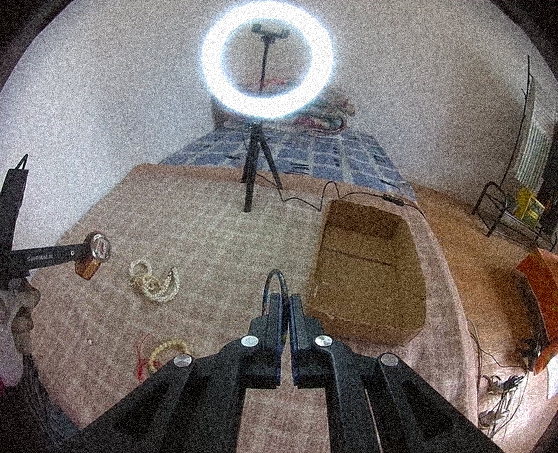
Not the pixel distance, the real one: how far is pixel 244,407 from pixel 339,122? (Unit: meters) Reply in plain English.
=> I get 1.235 meters.
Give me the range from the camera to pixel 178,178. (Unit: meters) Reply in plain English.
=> 0.583 meters, roughly.
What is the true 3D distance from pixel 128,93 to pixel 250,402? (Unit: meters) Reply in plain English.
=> It comes to 0.872 meters.
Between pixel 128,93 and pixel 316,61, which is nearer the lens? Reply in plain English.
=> Pretty sure it's pixel 316,61.
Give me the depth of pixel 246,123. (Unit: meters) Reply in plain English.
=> 1.082 meters, roughly.
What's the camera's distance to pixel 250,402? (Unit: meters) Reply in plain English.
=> About 0.203 meters.
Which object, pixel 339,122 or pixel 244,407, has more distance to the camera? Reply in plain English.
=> That would be pixel 339,122.
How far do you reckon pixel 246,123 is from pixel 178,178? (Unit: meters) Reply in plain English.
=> Somewhere around 0.706 meters.
